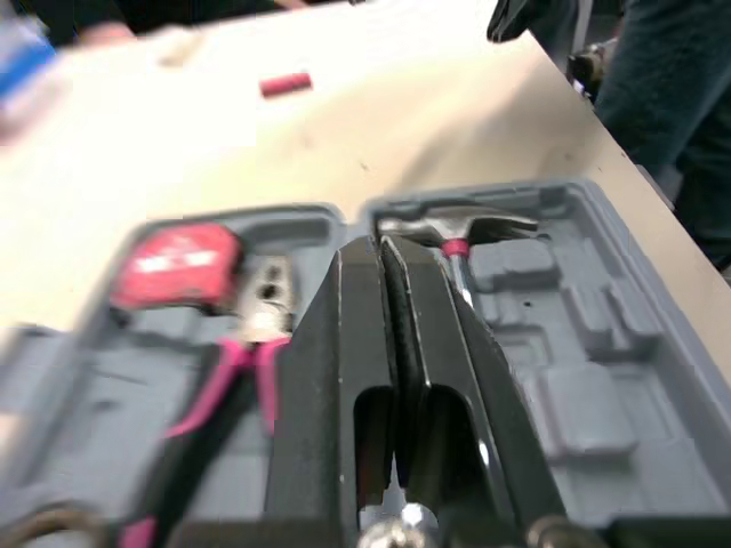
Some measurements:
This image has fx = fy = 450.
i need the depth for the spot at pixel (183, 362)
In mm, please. 201 mm
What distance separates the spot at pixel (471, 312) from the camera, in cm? 7.0 cm
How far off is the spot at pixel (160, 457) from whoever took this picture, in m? 0.152 m
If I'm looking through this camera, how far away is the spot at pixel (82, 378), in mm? 189 mm
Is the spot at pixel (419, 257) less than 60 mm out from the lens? No
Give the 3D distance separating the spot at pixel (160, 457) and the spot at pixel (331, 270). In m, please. 0.119 m
